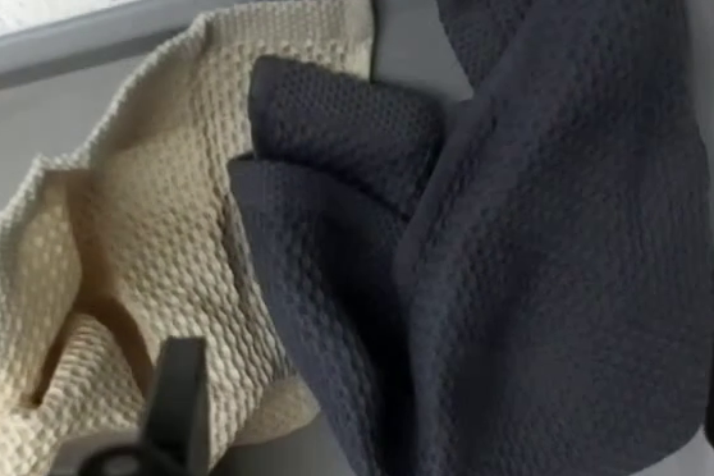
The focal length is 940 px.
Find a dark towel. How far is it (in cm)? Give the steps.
Location: (483, 230)
Opposite edges: (273, 314), (706, 165)
Apparent size = √((706 - 273)² + (314 - 165)²) = 458 px
Real size ≈ 16.4 cm
Distance = focal length · real size / apparent size = 940 · 16.4 / 458 = 33.7 cm
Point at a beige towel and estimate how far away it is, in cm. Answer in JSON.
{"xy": [106, 271], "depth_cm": 33.3}
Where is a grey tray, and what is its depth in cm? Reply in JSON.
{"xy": [4, 103], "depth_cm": 33.4}
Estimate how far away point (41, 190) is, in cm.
30.2
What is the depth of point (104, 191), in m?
0.33
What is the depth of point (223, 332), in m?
0.34
